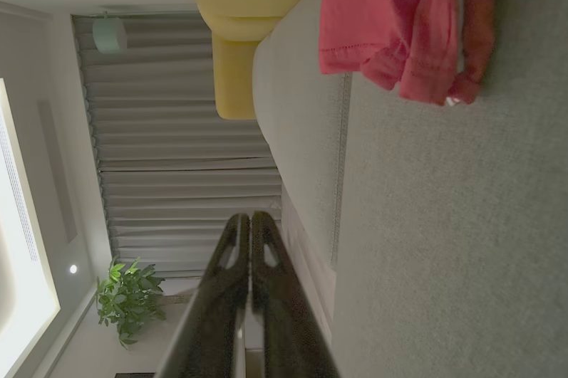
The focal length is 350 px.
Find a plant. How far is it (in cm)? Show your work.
Location: (129, 299)
Edge pixels: (103, 324), (156, 271)
Size in pixels = sqrt((156 - 103)**2 + (324 - 271)**2) = 75 px
Real size ~ 76.1 cm
Depth = focal length * real size / size in pixels = 350 * 76.1 / 75 = 355.1 cm
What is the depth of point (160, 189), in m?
3.883
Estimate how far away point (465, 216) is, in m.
0.177
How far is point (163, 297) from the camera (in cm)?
355.3
